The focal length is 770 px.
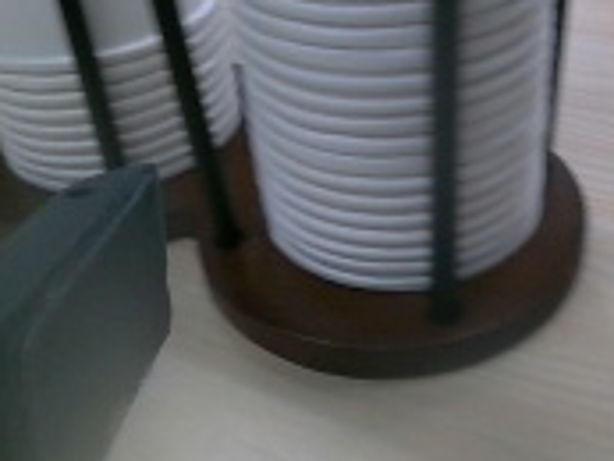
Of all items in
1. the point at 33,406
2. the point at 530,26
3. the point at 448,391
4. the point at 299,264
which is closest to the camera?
the point at 33,406

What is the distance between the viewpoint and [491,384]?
0.177 metres

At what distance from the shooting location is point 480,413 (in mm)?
171

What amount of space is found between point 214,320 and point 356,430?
52 millimetres

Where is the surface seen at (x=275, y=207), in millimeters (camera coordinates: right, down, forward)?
(-7, -6, 194)

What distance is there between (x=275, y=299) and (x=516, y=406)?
62 mm

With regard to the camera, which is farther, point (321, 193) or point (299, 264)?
point (299, 264)

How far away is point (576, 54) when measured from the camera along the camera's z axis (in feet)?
0.965

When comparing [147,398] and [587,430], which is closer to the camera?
[587,430]

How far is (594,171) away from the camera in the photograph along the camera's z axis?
0.766 feet

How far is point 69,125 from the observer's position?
0.221 metres

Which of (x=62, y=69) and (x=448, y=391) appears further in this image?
(x=62, y=69)

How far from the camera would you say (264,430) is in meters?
0.177

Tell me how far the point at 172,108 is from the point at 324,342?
0.292ft

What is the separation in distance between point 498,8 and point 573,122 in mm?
122

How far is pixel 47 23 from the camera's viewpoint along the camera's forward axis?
0.205m

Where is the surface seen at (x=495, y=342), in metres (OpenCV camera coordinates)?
(0.044, 0.026, 0.179)

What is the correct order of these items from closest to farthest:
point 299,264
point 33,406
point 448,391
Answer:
point 33,406
point 448,391
point 299,264

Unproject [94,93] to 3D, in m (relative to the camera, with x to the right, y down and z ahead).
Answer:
(-0.055, -0.036, 0.206)

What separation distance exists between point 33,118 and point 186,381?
0.287 ft

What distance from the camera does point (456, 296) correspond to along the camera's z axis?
0.570 ft

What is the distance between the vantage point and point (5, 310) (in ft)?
0.225

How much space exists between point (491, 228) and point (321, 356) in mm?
50
